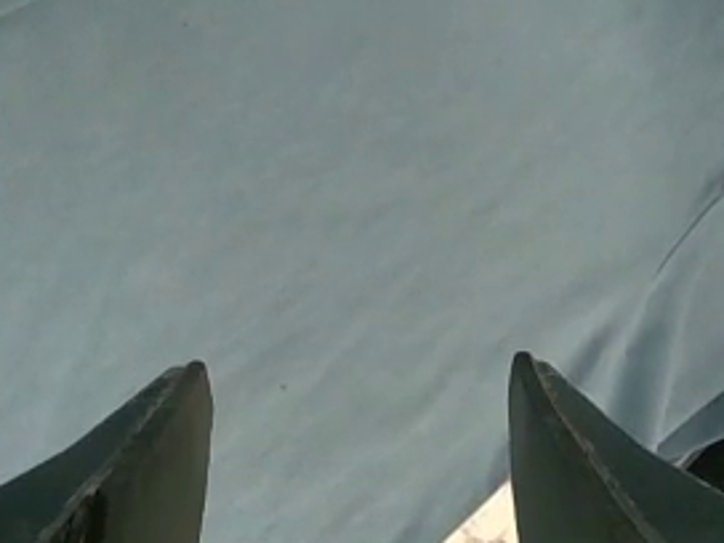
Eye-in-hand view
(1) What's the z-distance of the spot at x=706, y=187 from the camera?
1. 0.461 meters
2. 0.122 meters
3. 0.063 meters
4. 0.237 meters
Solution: 1. 0.461 meters
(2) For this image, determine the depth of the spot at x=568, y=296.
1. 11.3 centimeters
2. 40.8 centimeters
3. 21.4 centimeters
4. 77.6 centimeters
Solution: 2. 40.8 centimeters
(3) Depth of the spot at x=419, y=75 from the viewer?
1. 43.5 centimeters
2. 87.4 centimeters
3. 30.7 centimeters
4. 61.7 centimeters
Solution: 3. 30.7 centimeters
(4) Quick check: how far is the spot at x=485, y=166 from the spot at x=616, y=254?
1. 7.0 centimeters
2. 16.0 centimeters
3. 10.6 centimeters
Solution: 3. 10.6 centimeters
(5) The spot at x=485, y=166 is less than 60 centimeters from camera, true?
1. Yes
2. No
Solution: 1. Yes
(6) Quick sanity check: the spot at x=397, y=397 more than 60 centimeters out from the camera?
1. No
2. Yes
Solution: 1. No
